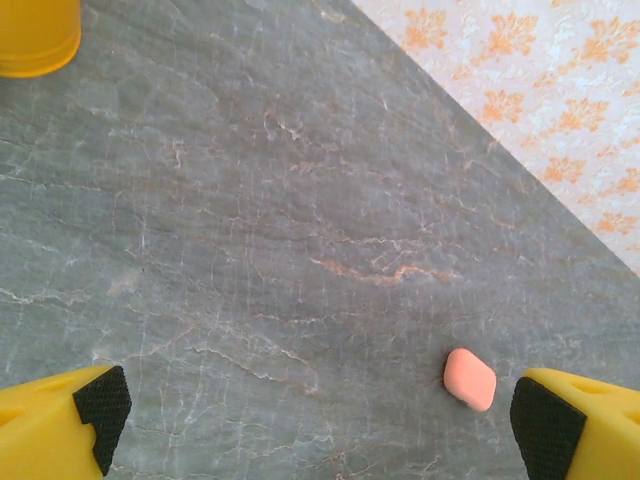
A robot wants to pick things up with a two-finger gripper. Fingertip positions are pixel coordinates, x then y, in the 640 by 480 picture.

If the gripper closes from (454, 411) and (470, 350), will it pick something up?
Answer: Yes

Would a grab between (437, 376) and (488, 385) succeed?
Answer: Yes

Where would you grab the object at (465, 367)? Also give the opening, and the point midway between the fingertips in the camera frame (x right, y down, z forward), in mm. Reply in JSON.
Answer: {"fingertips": [[450, 415], [467, 342]], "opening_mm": 75, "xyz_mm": [140, 132, 379]}

